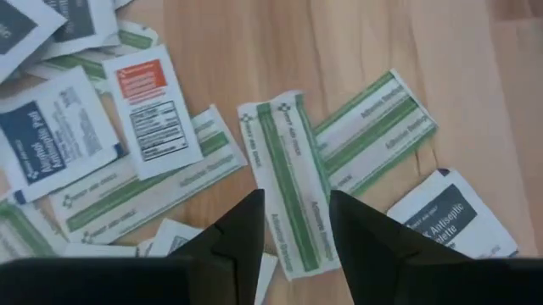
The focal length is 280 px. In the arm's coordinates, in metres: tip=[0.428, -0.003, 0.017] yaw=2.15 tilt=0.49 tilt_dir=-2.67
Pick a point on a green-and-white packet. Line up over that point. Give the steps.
Green-and-white packet: at (289, 173)
Spot straight below the gripper: (290, 198)
Gap right in the picture ≈ 0.000 m
Gap up in the picture ≈ 0.012 m
Picture right, in the arm's axes = (cos(yaw), sin(yaw)) = (cos(2.15), sin(2.15)) = (-0.547, 0.837)
Picture up, in the arm's axes = (-sin(yaw), cos(yaw)) = (-0.837, -0.547)
Move = gap right × picture right + gap up × picture up = 0.000 × (-0.547, 0.837) + 0.012 × (-0.837, -0.547) = (-0.010, -0.007) m
Target = tip + move = (0.428, -0.003) + (-0.010, -0.007) = (0.418, -0.010) m
Distance to move = √((-0.010)² + (-0.007)²) = 0.012 m
Lined up to begin with (within 0.02 m)? 0.012 < 0.02, so yes
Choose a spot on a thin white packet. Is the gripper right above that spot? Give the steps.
Thin white packet: at (61, 143)
Spot straight below the gripper: (290, 198)
Gap right in the picture ≈ -0.110 m
Gap up in the picture ≈ 0.025 m
Picture right, in the arm's axes = (cos(yaw), sin(yaw)) = (cos(2.15), sin(2.15)) = (-0.547, 0.837)
Picture up, in the arm's axes = (-sin(yaw), cos(yaw)) = (-0.837, -0.547)
Move = gap right × picture right + gap up × picture up = -0.110 × (-0.547, 0.837) + 0.025 × (-0.837, -0.547) = (0.039, -0.106) m
Target = tip + move = (0.428, -0.003) + (0.039, -0.106) = (0.467, -0.109) m
Distance to move = √(0.039² + (-0.106)²) = 0.113 m
Lined up (within 0.02 m)? 0.113 ≥ 0.02, so no
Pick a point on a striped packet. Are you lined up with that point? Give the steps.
Striped packet: at (379, 127)
Spot straight below the gripper: (290, 198)
Gap right in the picture ≈ 0.046 m
Gap up in the picture ≈ 0.036 m
Picture right, in the arm's axes = (cos(yaw), sin(yaw)) = (cos(2.15), sin(2.15)) = (-0.547, 0.837)
Picture up, in the arm's axes = (-sin(yaw), cos(yaw)) = (-0.837, -0.547)
Move = gap right × picture right + gap up × picture up = 0.046 × (-0.547, 0.837) + 0.036 × (-0.837, -0.547) = (-0.055, 0.019) m
Target = tip + move = (0.428, -0.003) + (-0.055, 0.019) = (0.373, 0.016) m
Distance to move = √((-0.055)² + 0.019²) = 0.058 m
Lined up (within 0.02 m)? 0.058 ≥ 0.02, so no
